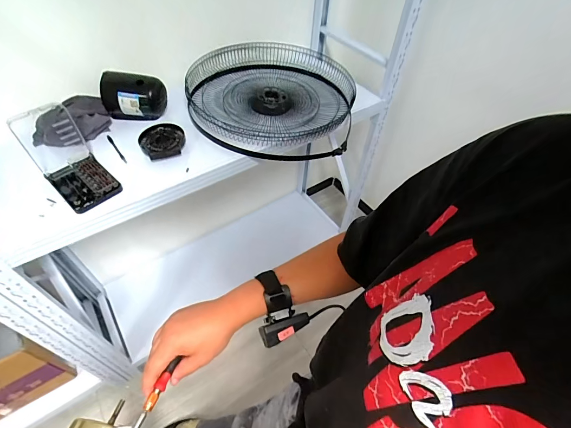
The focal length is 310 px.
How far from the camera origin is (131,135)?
0.898 meters

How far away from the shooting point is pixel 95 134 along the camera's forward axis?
826 millimetres

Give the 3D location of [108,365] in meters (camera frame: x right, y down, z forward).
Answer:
(-0.634, 0.543, 1.128)

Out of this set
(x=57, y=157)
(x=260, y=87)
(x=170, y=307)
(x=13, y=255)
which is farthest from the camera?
(x=170, y=307)

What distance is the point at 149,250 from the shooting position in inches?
58.93

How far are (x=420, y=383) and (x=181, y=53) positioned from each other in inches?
52.17

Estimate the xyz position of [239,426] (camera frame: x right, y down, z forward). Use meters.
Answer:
(-0.118, 0.549, 0.814)

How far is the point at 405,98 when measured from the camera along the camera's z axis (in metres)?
1.163

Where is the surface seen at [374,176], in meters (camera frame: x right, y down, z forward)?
(0.390, -0.166, 1.386)

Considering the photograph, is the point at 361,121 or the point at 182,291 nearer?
the point at 361,121

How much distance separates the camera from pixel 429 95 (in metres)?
1.262

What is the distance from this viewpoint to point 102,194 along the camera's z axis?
2.319ft

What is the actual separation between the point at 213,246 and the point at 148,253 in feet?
1.020

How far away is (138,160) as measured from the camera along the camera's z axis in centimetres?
79.7

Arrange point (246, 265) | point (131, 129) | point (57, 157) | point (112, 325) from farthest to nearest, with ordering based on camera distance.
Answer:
point (246, 265)
point (112, 325)
point (131, 129)
point (57, 157)

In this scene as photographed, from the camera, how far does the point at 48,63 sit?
0.998 m

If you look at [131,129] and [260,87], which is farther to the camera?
[260,87]

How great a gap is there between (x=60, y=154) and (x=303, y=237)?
1.256 m

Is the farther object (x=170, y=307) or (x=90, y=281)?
(x=170, y=307)

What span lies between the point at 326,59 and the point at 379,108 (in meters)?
0.247

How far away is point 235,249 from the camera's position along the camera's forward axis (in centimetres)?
170.7

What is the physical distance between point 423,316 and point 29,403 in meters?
1.469

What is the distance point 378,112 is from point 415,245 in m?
0.916
